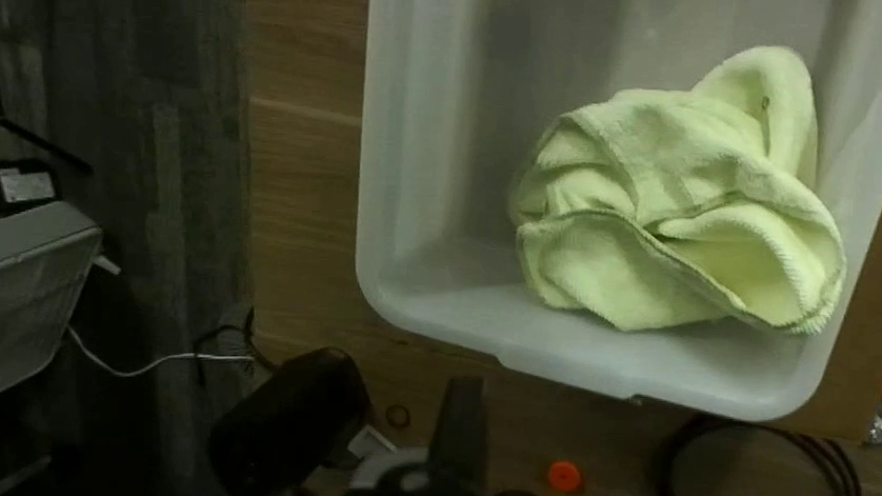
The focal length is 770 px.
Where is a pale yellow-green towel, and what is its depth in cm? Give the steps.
Position in the image: (676, 223)
Opposite edges: (518, 241), (807, 185)
Apparent span = sqrt((807 - 518)^2 + (241 - 185)^2) = 294 px
True span ≈ 16.0 cm
Depth = focal length * true span / apparent span = 770 * 16.0 / 294 = 41.9 cm
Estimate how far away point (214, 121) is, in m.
1.686
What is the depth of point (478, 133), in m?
0.497
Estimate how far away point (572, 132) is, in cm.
45.5
